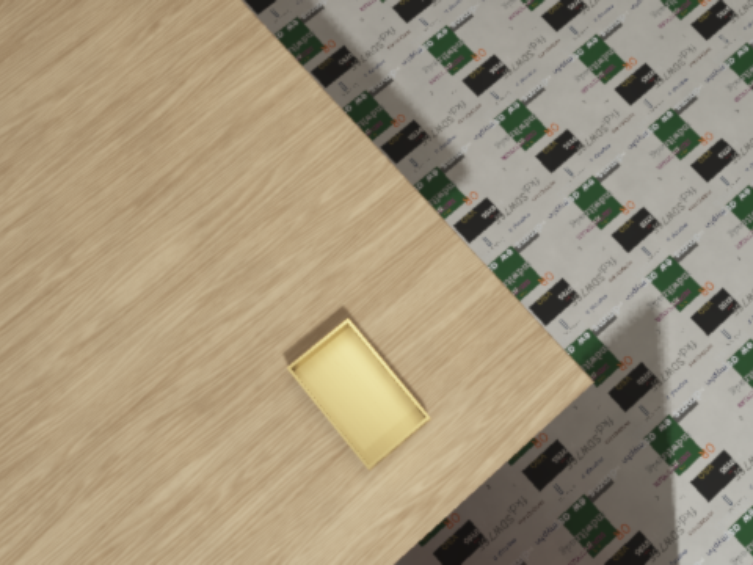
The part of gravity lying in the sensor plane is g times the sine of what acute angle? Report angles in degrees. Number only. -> 14
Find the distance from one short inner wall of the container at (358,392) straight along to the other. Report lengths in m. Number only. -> 0.131
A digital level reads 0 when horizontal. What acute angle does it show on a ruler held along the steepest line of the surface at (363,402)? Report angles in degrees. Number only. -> 0
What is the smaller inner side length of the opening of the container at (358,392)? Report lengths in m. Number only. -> 0.077
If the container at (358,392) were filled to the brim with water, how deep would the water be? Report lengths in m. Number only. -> 0.024
